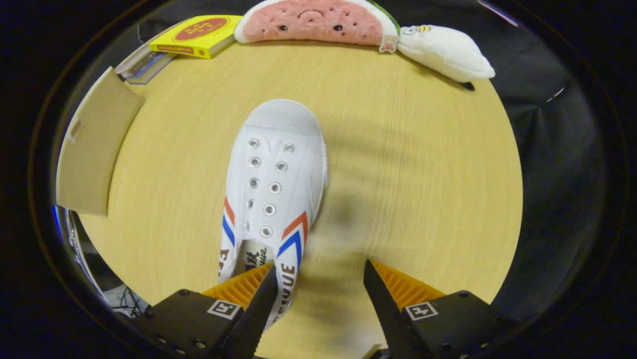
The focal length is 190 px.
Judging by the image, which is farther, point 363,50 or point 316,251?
point 363,50

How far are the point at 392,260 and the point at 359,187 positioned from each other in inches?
3.26

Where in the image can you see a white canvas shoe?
(275, 175)

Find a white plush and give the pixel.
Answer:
(446,50)

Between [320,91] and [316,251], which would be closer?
[316,251]

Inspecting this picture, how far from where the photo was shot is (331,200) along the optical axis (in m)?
0.160

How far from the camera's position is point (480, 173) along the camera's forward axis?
17.2 centimetres

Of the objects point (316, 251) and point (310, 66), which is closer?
point (316, 251)

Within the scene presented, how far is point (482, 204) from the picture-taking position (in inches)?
6.24

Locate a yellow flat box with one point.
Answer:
[195,35]

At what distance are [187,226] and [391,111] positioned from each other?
0.882ft

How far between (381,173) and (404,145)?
4.9 centimetres

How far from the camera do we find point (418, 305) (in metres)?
0.061

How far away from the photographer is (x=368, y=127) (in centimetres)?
18.7

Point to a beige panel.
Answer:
[91, 146]

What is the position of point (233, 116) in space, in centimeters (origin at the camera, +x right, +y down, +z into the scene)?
(-10.4, -8.8, 19.7)

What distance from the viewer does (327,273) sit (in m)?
0.137

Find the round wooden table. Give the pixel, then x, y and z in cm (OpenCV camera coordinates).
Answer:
(416, 192), at (9.6, 1.4, 16.3)

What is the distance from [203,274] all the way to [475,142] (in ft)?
1.251

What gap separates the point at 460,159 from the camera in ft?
0.580

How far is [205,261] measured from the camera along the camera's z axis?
0.135 m

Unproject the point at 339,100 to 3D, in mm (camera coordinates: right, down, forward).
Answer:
(24, -107, 199)

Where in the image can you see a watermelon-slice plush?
[316,19]
